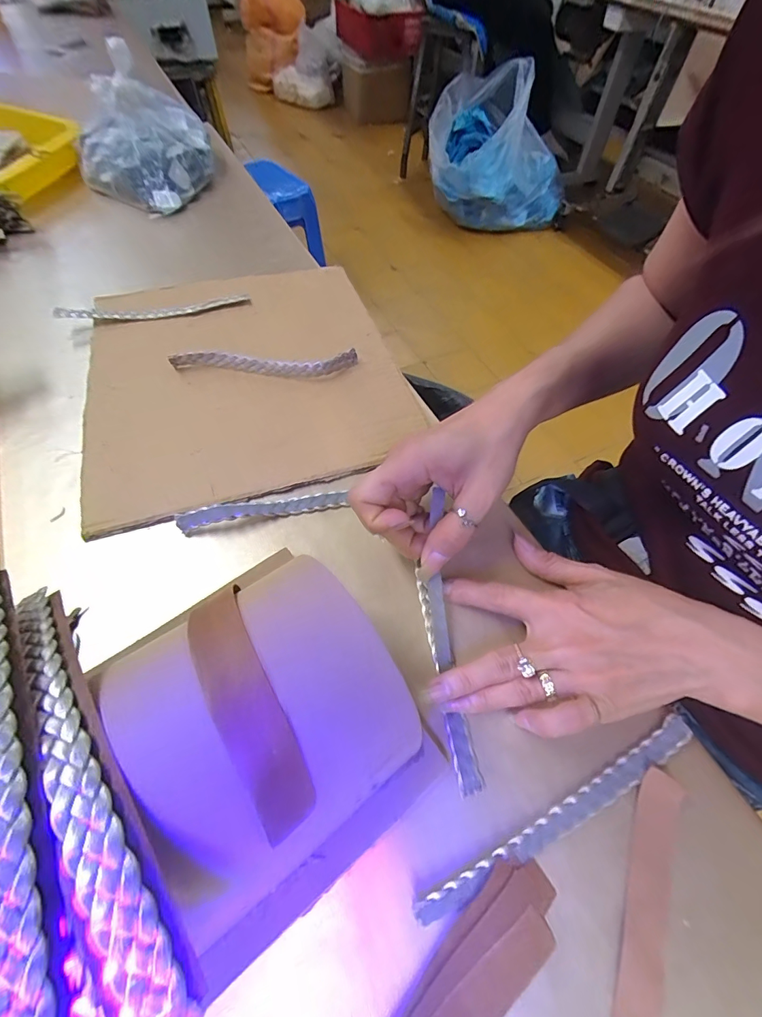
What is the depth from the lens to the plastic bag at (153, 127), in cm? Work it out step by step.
Opposite edges: (123, 39), (124, 203)
Physical span parallel to the image plane ≈ 21.0 cm
Span in pixels = √((124 - 123)² + (203 - 39)²) = 164 px
Focal length ≈ 430 px
Depth = focal length × physical span / span in pixels = 430 × 21.0 / 164 = 55.1 cm
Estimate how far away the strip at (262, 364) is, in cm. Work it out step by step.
Opposite edges: (172, 366), (357, 363)
Physical span parallel to the image plane ≈ 16.2 cm
Span in pixels = √((357 - 172)² + (366 - 363)²) = 185 px
Depth = focal length × physical span / span in pixels = 430 × 16.2 / 185 = 37.7 cm
